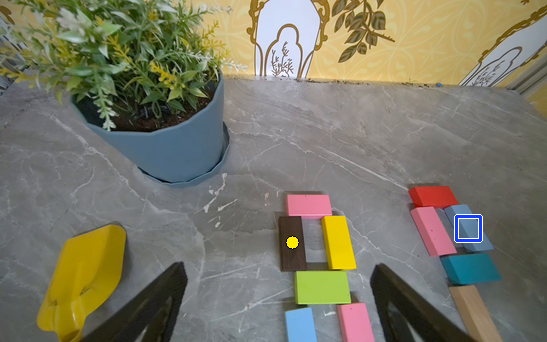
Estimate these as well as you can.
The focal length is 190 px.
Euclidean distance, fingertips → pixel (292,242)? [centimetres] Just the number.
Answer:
14.5
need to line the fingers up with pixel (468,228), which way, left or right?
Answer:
right
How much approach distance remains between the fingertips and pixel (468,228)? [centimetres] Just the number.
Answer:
13.9
